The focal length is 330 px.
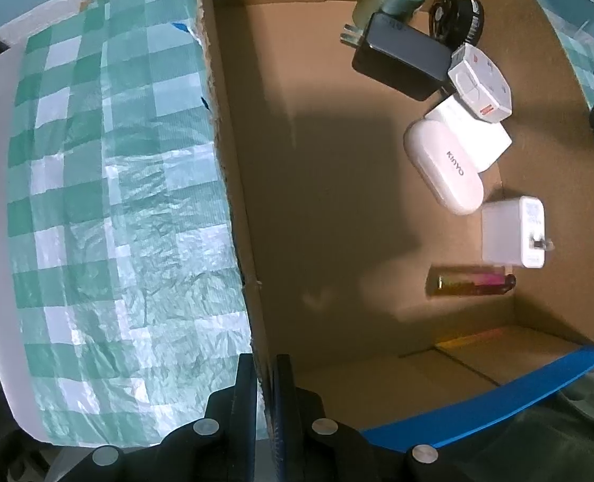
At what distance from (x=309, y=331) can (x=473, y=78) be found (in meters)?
0.208

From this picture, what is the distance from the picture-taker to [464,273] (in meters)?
0.231

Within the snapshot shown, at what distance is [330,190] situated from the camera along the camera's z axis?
0.719 feet

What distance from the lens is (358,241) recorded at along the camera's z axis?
0.724ft

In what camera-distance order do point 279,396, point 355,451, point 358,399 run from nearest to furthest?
point 355,451 < point 279,396 < point 358,399

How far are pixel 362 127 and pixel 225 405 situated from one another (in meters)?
0.203

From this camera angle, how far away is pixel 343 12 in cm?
22.7

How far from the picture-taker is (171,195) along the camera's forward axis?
8.15 inches

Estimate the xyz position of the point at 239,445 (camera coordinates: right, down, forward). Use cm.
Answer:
(-1.3, 5.1, 6.9)

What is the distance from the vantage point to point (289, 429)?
7.5 cm

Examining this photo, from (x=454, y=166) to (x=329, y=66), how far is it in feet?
0.382

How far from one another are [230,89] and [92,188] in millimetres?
122

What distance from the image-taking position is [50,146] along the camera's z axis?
19.4 centimetres

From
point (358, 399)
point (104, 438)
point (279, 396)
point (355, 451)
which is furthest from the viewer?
point (104, 438)

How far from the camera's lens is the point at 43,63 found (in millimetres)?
193

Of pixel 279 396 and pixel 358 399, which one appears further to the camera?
pixel 358 399

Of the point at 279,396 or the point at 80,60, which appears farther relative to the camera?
the point at 80,60

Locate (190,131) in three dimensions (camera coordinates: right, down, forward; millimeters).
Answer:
(-72, -78, 210)

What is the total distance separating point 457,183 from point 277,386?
0.183 meters

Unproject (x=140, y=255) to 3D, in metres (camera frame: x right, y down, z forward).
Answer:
(-0.106, 0.008, 0.203)

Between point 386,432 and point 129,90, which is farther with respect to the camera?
point 129,90

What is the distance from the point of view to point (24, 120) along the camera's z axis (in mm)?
190

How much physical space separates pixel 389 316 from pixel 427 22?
26.9 centimetres
